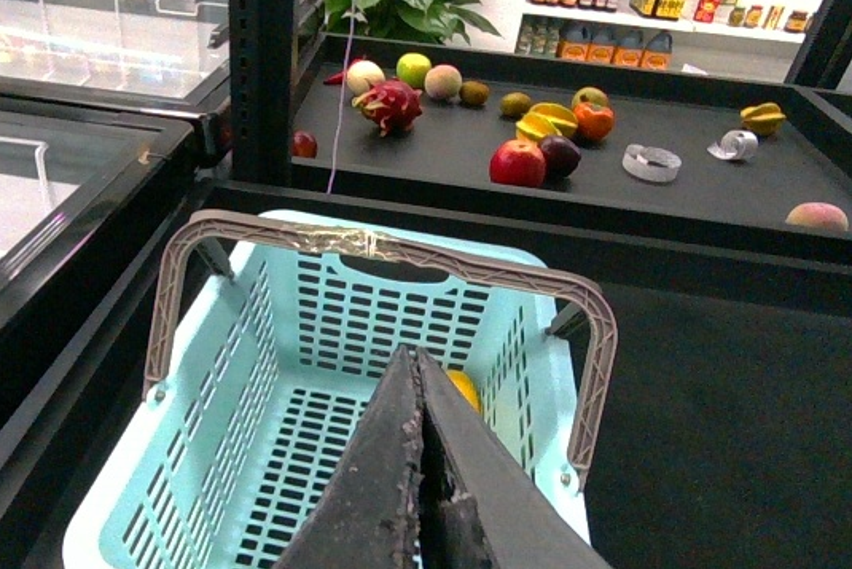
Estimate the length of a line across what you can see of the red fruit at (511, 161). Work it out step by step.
Physical span ≈ 9.4 cm
Endpoints: (491, 160), (545, 165)
Span in pixels = √((545 − 491)² + (165 − 160)²) = 54 px
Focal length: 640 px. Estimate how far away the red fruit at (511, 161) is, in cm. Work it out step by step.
Depth = focal length × physical span / span in pixels = 640 × 9.4 / 54 = 111.4 cm
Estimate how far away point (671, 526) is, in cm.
59.8
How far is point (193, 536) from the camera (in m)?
0.489
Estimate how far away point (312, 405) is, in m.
0.690
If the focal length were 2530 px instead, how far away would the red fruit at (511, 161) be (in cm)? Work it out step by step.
Depth = focal length × physical span / span in pixels = 2530 × 9.4 / 54 = 440.4 cm
